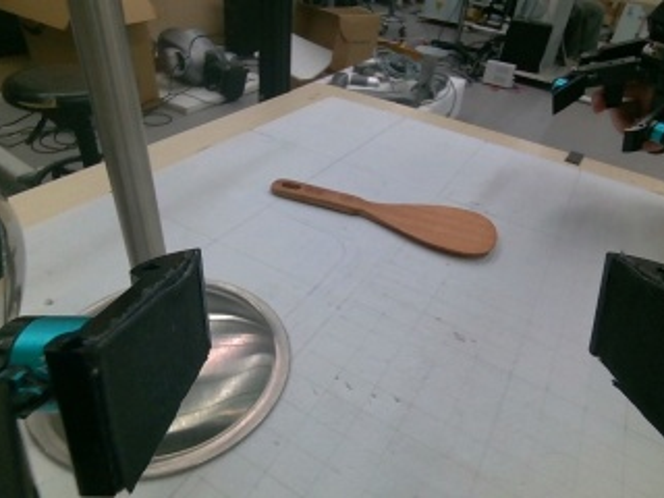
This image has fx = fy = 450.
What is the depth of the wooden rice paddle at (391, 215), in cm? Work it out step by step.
Real size ≈ 22.1 cm
Edge pixels: (272, 185), (495, 241)
Size in pixels = sqrt((495 - 272)^2 + (241 - 185)^2) = 230 px
Distance from the camera = focal length * real size / size in pixels = 450 * 22.1 / 230 = 43.2 cm
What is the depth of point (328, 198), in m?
0.436
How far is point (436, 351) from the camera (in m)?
0.306
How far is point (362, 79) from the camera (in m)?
2.231
